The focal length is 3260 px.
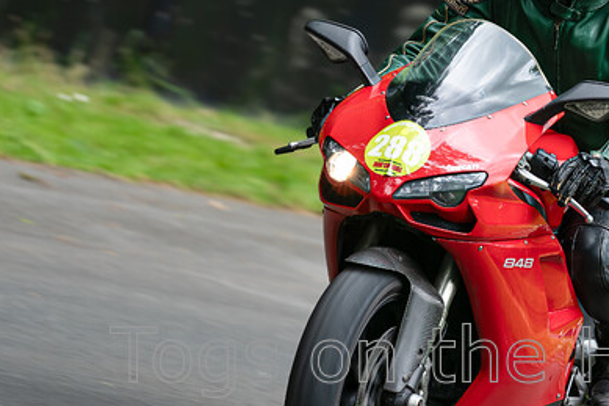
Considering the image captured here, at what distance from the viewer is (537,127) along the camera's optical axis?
9624 mm

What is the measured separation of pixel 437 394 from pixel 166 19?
14.2m

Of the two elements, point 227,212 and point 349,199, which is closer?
point 349,199

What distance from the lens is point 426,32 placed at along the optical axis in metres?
10.6

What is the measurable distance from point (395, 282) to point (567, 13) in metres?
1.78

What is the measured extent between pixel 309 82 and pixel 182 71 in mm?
1199

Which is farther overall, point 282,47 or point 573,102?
point 282,47

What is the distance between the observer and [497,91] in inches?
377

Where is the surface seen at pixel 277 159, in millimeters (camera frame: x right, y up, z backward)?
(-203, 334, -24813)

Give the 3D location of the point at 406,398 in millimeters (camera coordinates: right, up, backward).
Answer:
(285, -548, -9114)

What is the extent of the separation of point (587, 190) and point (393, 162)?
596 mm

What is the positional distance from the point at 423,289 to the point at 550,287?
2.97ft

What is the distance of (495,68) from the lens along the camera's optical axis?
9674mm

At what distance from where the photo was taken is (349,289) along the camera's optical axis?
885cm

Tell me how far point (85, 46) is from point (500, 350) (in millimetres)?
14133

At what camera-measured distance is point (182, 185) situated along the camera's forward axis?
856 inches

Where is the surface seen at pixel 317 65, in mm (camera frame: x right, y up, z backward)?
(96, 1055, -24927)

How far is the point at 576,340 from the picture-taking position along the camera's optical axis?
10449mm

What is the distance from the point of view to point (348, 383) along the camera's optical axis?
9025mm

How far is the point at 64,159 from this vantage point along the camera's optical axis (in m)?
20.9

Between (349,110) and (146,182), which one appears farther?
(146,182)
